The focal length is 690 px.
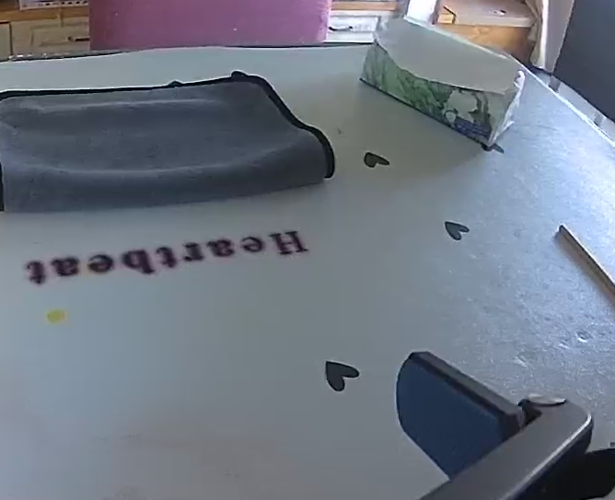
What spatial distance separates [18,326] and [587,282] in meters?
0.49

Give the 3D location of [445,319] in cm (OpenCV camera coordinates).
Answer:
(10.9, 5.5, 53.2)

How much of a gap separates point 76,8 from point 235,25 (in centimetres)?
52.0

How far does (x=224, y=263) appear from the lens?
529 millimetres

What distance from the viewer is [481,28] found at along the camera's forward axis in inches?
107.67

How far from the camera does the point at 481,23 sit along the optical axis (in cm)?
271.7

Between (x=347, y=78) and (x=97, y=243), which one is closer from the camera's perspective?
(x=97, y=243)

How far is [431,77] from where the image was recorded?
0.73 metres

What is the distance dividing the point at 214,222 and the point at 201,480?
239 millimetres

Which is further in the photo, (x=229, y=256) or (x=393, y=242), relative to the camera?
(x=393, y=242)

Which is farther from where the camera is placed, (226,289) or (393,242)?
(393,242)

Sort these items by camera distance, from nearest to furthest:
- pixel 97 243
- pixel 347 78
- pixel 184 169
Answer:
1. pixel 97 243
2. pixel 184 169
3. pixel 347 78

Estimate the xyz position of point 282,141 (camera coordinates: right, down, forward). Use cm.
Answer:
(-2.2, -9.9, 62.3)

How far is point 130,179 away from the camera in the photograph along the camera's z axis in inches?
21.50

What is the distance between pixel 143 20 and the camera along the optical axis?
182.8 cm

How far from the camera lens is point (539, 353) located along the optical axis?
522 mm

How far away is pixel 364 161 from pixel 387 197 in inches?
2.21

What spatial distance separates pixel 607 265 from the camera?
2.059ft

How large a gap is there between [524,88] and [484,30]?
6.622ft

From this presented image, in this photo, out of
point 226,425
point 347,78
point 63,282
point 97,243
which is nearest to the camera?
point 226,425

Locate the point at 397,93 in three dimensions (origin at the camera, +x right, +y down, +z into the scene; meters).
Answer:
(0.108, -0.178, 0.780)

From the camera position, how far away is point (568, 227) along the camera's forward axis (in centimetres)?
66.5

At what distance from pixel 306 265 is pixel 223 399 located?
15.1 cm
